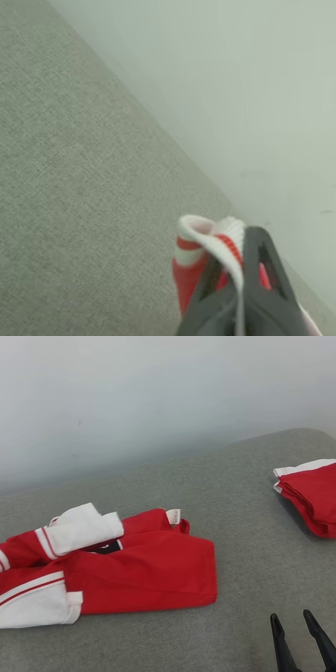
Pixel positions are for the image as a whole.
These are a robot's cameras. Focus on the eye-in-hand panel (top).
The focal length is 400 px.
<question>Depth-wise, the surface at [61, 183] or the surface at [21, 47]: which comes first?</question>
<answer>the surface at [61, 183]</answer>
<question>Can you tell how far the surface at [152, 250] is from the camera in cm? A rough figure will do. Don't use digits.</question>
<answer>twenty-three centimetres</answer>
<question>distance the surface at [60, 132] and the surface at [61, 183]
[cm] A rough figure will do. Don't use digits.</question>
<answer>three centimetres</answer>
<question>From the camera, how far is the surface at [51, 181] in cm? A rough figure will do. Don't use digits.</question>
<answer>twenty centimetres</answer>
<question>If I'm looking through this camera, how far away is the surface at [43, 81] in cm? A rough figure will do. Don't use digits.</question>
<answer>twenty-four centimetres</answer>
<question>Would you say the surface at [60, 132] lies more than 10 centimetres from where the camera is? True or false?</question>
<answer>true</answer>
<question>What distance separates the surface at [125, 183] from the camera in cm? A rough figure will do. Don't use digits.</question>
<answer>twenty-five centimetres</answer>
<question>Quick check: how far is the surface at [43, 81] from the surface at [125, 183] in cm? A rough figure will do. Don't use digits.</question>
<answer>seven centimetres</answer>
